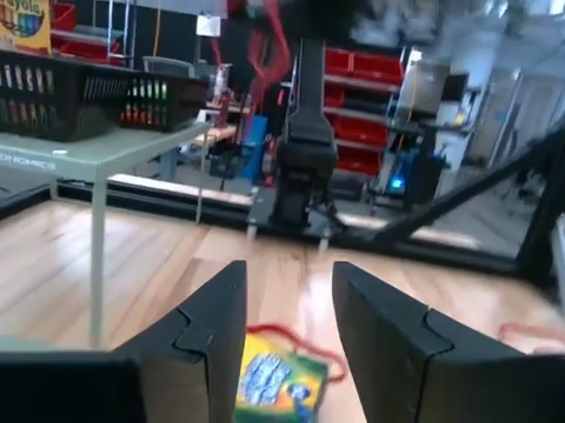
What's the z-distance of pixel (126, 236) from the camera?
47.9 centimetres

Pixel (358, 68) is how far from pixel (487, 119)?
135.6 centimetres

In this picture, how far from the camera is pixel (46, 228)?
45.8 centimetres

